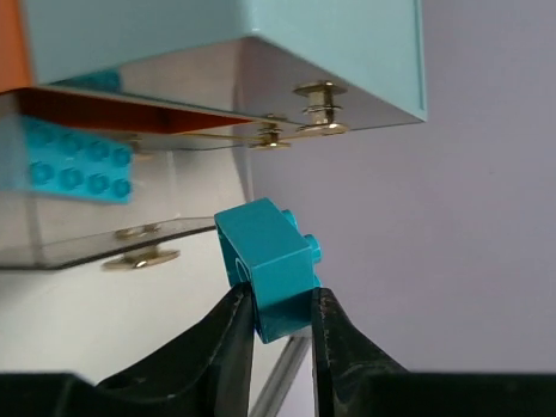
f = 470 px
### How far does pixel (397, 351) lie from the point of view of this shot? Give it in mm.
660 mm

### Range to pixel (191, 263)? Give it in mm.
480 mm

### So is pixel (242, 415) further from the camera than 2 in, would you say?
yes

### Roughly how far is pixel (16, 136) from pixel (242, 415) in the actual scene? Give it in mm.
152 mm

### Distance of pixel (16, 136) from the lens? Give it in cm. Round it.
20 cm

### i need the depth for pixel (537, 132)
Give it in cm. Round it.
50 cm

